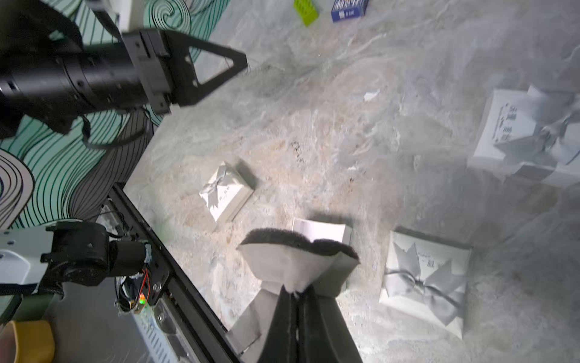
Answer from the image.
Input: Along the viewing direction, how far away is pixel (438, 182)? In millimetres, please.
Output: 245
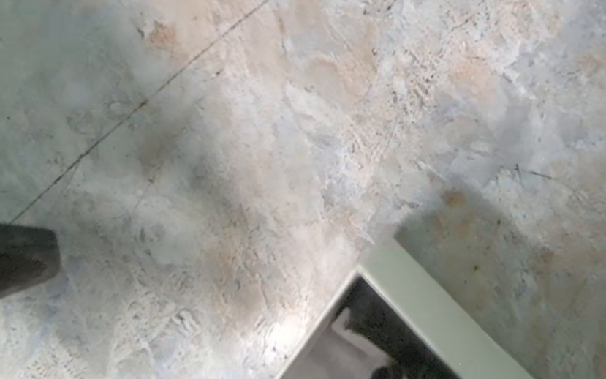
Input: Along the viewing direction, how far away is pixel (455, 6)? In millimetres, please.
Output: 117
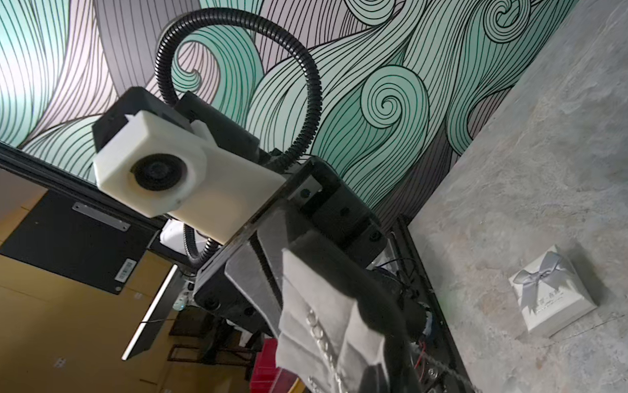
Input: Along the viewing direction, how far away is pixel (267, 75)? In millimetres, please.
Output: 717
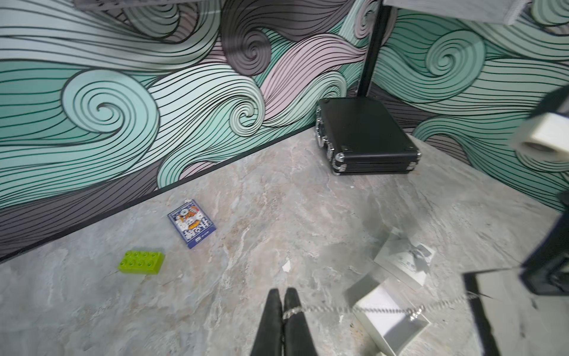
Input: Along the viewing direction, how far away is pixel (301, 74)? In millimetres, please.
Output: 587
